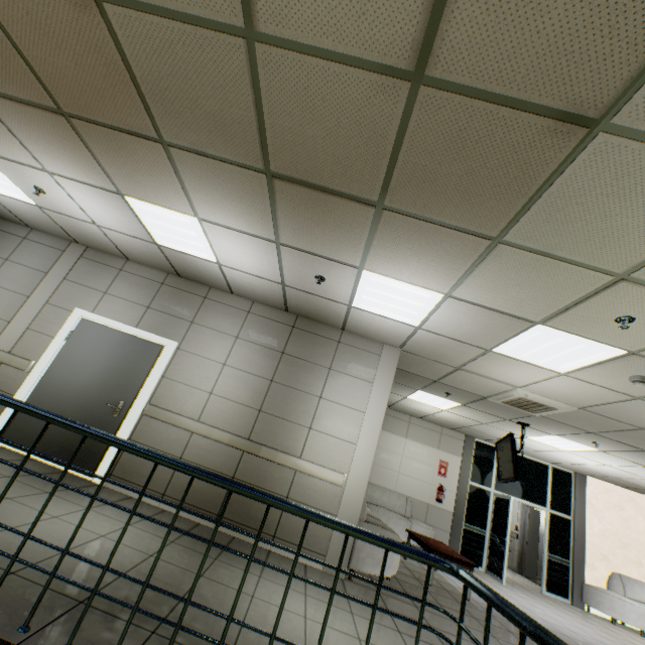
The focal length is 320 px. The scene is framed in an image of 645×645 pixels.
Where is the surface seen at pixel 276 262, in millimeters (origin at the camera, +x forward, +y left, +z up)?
(4137, 588, 769)

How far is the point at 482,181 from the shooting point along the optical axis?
7.30ft

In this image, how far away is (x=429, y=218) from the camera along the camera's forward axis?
8.73 ft

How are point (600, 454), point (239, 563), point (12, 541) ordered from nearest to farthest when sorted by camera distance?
point (12, 541), point (239, 563), point (600, 454)

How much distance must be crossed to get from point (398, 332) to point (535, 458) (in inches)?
317

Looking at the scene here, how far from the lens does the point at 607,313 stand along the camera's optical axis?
9.86 ft

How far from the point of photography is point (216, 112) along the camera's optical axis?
241 cm

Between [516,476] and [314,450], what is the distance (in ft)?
13.1

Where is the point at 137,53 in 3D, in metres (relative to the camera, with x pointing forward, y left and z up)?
(2.20, 1.26, 1.83)

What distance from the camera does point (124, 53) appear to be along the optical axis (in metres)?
2.24

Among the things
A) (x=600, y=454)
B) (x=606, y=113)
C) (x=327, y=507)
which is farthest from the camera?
(x=600, y=454)

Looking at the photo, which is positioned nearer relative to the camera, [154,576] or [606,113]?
[606,113]

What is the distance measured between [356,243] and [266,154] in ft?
3.83

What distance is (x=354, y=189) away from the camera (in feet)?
8.71

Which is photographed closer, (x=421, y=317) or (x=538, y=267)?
(x=538, y=267)

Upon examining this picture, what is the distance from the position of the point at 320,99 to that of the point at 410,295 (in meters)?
2.33

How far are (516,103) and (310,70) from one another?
3.89 feet

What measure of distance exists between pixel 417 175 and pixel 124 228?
4.27 meters

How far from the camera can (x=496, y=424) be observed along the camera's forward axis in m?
7.70

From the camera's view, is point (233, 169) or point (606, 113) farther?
point (233, 169)

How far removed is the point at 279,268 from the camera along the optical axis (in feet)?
14.0

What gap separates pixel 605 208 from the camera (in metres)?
2.11

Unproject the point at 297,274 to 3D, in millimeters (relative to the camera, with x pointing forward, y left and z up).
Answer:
(4242, 325, 630)
